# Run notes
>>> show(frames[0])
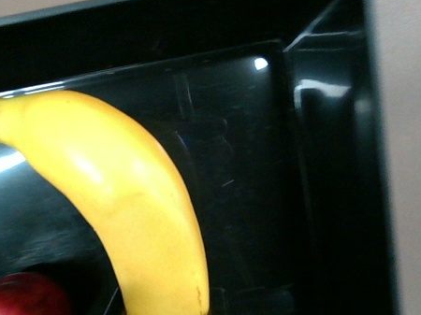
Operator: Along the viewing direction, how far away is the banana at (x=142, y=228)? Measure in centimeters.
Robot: 11.7
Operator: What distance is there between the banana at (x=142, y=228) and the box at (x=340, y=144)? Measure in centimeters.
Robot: 13.7
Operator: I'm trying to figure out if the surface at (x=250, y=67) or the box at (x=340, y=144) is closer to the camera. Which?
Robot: box at (x=340, y=144)
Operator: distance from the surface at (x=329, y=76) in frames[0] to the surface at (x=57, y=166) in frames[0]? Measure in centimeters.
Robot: 15.5
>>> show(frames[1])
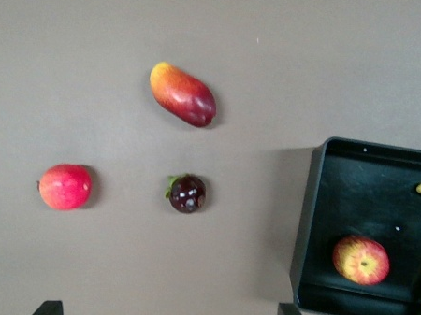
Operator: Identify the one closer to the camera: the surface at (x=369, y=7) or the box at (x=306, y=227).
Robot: box at (x=306, y=227)
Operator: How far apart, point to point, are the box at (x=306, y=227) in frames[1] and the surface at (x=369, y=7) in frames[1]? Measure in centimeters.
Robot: 35.2
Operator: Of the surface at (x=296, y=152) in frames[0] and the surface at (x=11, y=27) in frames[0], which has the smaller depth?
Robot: surface at (x=11, y=27) in frames[0]
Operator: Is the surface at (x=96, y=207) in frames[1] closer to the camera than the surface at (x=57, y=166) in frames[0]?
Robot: no
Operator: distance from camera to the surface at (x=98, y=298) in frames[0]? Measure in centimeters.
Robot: 24.7
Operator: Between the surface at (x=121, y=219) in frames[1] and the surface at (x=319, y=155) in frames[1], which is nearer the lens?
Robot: surface at (x=319, y=155) in frames[1]
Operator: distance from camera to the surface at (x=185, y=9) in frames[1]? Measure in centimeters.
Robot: 59.7
